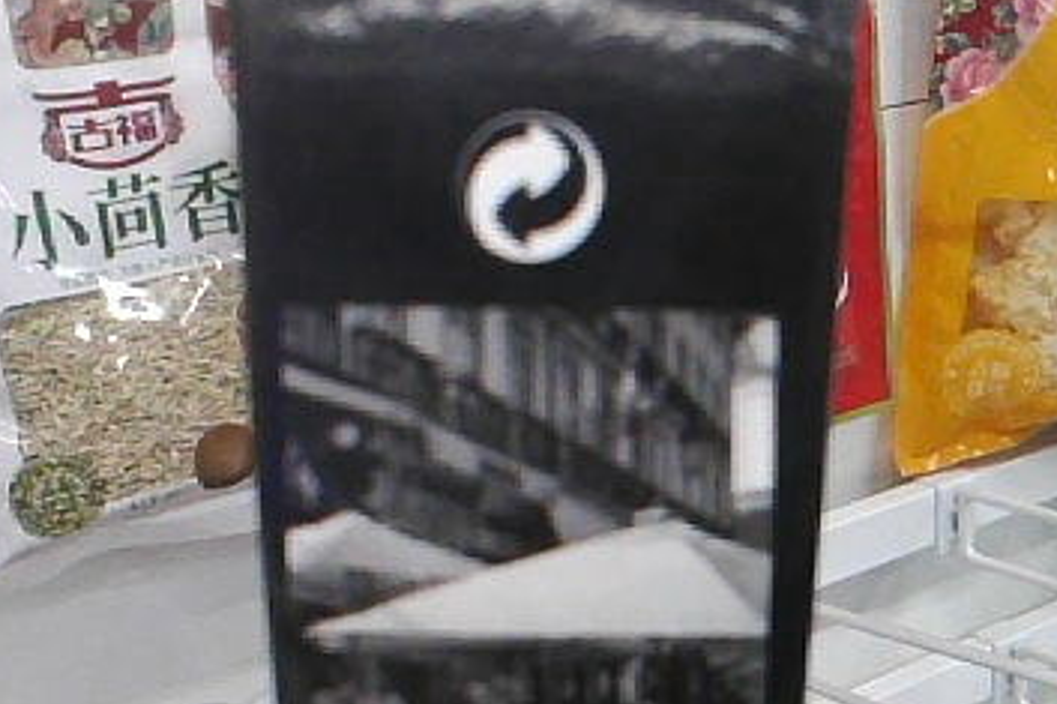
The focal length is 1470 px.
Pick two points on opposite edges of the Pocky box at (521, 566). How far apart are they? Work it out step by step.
Physical span: about 3.0 cm
Opposite edges: (267, 566), (809, 566)
Span in the image = 809 - 267 = 542 px
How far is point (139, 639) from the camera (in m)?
0.527
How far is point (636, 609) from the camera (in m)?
0.082
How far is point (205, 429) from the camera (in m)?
0.451
